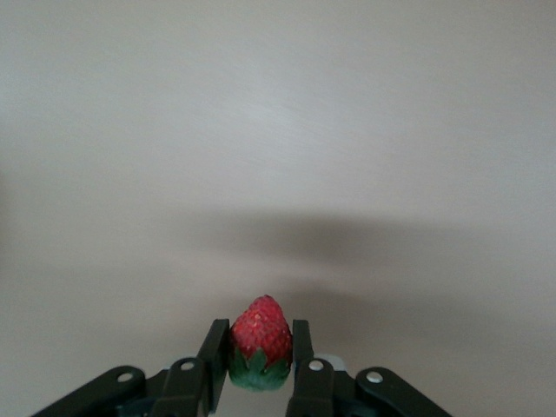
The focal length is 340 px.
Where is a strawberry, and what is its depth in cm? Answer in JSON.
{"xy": [259, 342], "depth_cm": 13.6}
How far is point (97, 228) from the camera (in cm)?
25.8
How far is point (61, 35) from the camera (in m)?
0.244
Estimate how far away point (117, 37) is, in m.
0.241
